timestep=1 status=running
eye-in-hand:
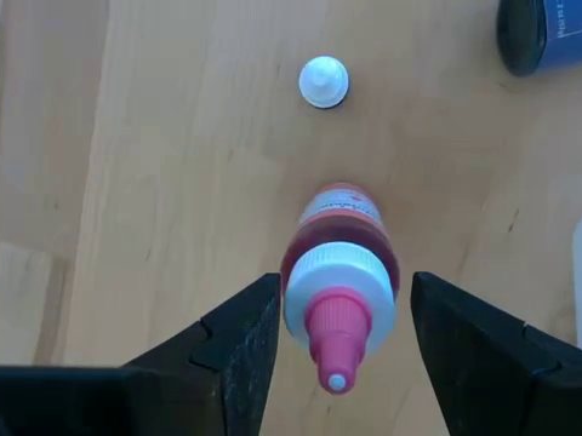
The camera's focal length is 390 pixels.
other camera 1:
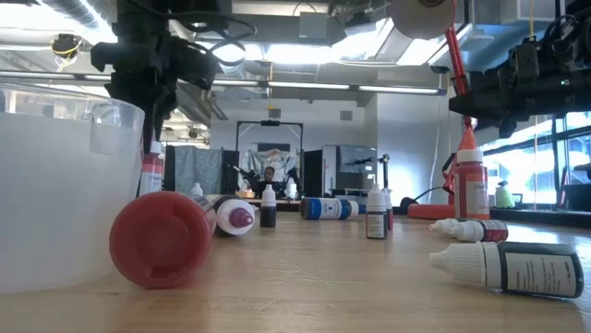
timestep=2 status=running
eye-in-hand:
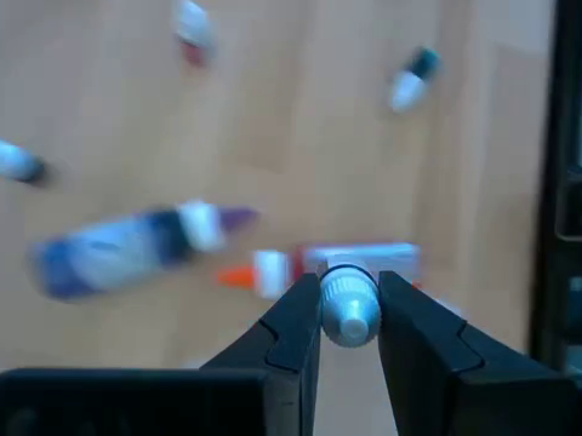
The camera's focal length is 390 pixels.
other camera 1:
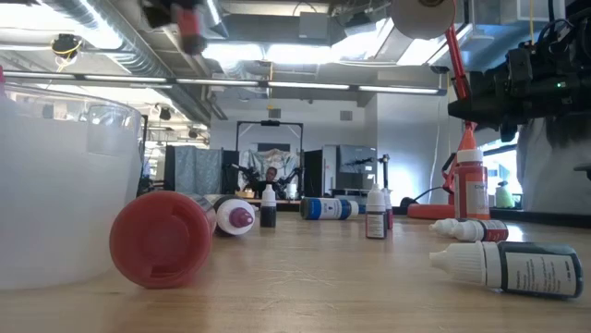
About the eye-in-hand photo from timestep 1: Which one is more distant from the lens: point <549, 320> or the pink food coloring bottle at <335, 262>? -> point <549, 320>
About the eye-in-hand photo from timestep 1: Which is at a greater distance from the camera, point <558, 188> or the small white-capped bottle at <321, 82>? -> point <558, 188>
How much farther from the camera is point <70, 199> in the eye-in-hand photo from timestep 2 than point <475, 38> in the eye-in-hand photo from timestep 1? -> 8.3 centimetres
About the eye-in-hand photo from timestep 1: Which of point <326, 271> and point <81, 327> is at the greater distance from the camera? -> point <81, 327>
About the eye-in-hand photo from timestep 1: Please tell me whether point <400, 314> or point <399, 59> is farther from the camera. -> point <400, 314>
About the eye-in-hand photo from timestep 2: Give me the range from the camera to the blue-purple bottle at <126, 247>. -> 21.1 centimetres
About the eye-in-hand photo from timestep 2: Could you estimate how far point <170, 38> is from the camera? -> 26.6 centimetres
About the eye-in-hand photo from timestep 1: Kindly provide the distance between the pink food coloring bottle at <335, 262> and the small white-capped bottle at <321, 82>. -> 7.5 centimetres
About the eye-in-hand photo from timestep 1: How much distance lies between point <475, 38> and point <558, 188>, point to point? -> 7.5 centimetres
